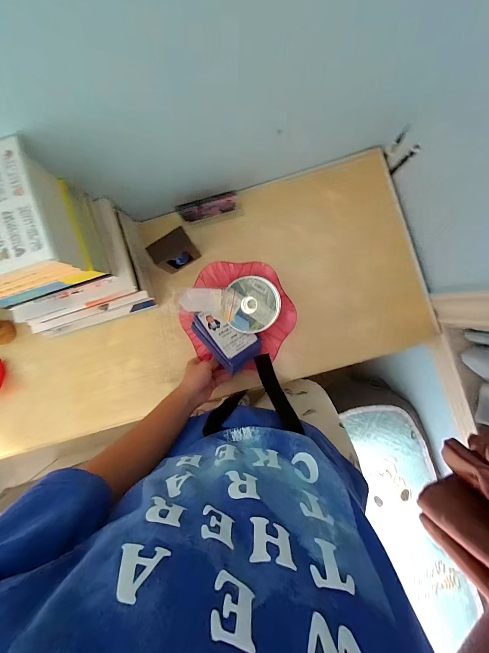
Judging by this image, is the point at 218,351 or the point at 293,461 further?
the point at 218,351

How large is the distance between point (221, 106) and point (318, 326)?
0.60 metres

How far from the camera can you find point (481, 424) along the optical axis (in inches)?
23.83

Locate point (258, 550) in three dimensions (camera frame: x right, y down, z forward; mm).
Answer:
(10, 172, 229)

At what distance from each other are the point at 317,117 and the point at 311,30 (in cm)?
17.9

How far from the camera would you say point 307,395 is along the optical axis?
27.67 inches

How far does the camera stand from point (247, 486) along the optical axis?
28.8cm

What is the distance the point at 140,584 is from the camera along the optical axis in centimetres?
18.4

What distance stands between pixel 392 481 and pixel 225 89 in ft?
3.79

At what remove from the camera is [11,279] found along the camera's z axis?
1.136ft

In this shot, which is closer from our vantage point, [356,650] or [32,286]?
[356,650]

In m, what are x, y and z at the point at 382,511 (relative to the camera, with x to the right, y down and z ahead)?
(0.391, 0.522, 0.851)

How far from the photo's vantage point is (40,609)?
0.546ft

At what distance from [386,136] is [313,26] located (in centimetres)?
31.0

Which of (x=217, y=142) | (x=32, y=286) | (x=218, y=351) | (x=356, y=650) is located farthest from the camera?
(x=217, y=142)

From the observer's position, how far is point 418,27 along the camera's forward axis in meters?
0.56

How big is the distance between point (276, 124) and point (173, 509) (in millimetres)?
854

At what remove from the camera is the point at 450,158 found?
0.61 meters

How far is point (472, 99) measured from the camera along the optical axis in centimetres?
55.1

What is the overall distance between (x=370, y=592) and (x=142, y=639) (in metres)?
0.16

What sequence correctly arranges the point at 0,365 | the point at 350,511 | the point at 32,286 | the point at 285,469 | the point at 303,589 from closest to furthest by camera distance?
the point at 303,589
the point at 350,511
the point at 285,469
the point at 32,286
the point at 0,365

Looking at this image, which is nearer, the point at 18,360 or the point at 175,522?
the point at 175,522

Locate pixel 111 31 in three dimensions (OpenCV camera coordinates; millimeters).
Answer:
(-262, -581, 482)
